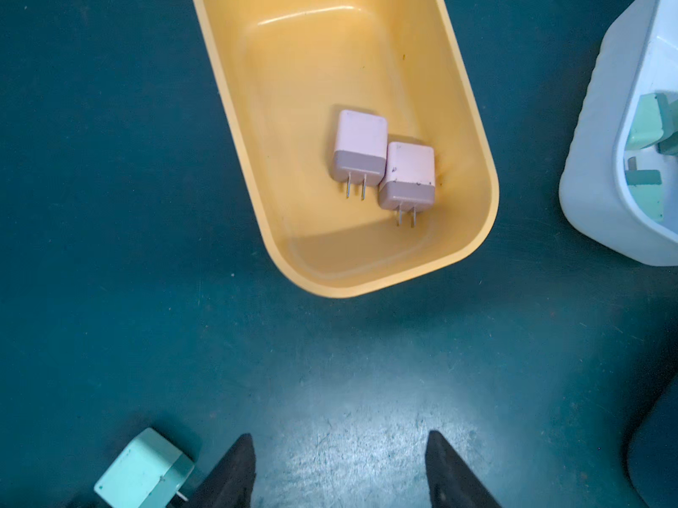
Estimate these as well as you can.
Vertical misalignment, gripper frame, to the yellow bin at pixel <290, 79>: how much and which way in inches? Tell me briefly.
Shift 4.4 inches up to line up.
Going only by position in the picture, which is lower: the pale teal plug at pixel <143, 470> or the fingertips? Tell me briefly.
The pale teal plug at pixel <143, 470> is lower in the picture.
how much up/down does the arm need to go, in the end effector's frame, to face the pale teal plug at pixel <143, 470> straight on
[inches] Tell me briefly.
Go 4.6 inches down.
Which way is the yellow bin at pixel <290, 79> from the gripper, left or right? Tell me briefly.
left
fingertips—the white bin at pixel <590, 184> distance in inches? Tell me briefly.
10.5 inches away.
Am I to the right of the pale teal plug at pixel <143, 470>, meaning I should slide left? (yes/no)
yes
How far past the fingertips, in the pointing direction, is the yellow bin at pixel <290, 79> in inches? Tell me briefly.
The yellow bin at pixel <290, 79> is 8.7 inches ahead.
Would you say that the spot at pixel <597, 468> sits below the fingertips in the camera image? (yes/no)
Yes.
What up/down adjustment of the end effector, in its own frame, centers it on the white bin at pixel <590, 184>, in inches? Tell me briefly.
The gripper should go 1.6 inches up.
